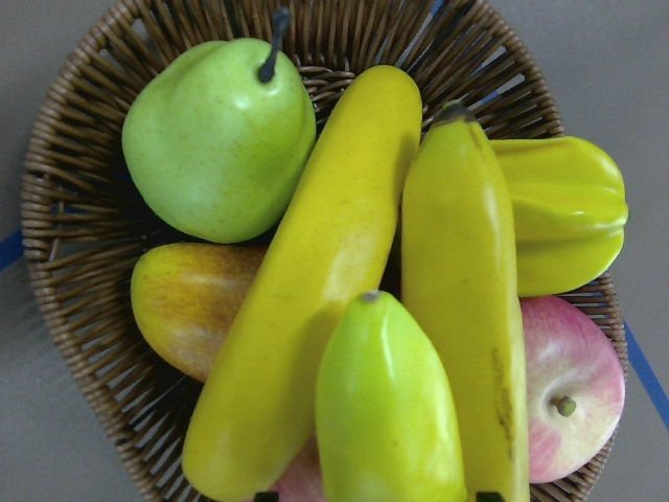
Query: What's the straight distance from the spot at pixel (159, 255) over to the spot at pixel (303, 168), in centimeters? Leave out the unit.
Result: 6.4
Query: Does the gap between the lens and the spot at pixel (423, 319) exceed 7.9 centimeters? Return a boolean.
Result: true
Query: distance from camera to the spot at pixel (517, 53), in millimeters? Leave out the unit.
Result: 212
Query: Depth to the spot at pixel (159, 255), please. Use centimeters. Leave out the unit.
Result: 18.2
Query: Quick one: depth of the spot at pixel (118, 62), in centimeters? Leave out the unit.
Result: 18.5
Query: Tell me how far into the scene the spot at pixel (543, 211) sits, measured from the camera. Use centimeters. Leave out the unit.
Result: 17.3
